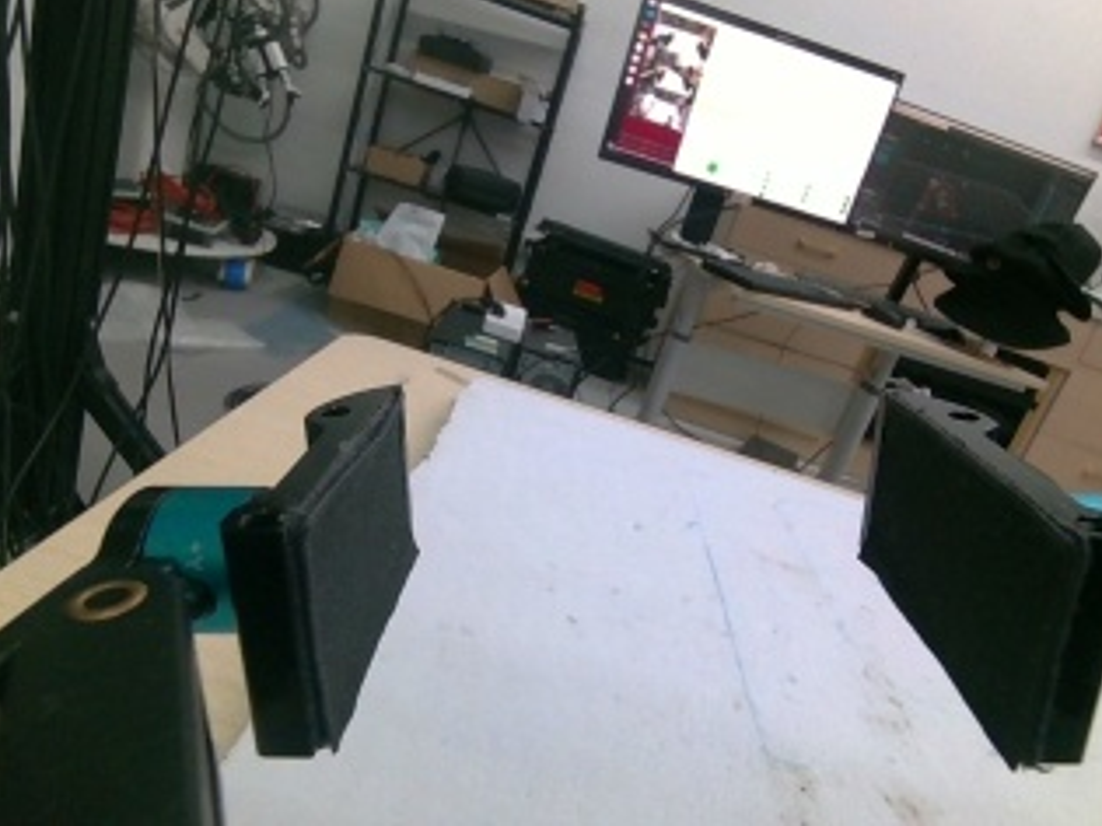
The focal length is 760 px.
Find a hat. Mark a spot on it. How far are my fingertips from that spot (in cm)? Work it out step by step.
Where the fingertips would meet: pixel (631, 456), depth ≈ 11.4 cm
Hat: pixel (1016, 288), depth ≈ 164.7 cm
Forward = object depth - fingertip depth = 164.7 - 11.4 = 153.3 cm
Right of the fingertips ≈ 96.9 cm
Down from the fingertips ≈ -26.4 cm
Straight-line distance = sqrt(forward^2 + right^2 + down^2) = sqrt(153.3^2 + 96.9^2 + (-26.4)^2) = 183.3 cm
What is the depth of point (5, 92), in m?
0.818
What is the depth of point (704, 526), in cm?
36.2
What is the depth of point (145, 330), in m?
2.089
